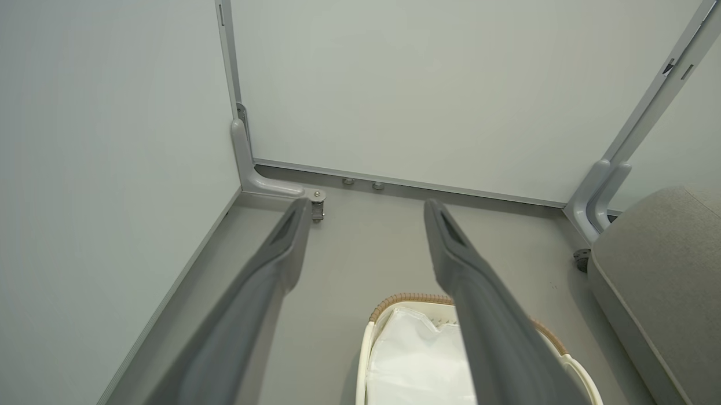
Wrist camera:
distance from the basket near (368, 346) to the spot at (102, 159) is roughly 0.380 m
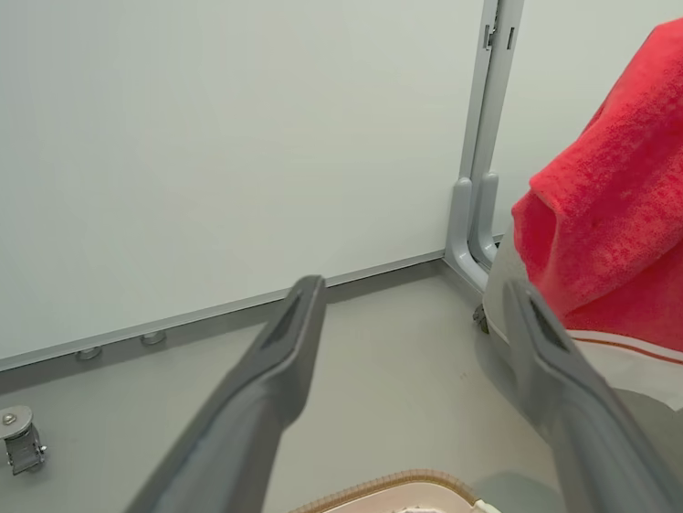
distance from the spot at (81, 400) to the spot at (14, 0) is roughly 0.521 m
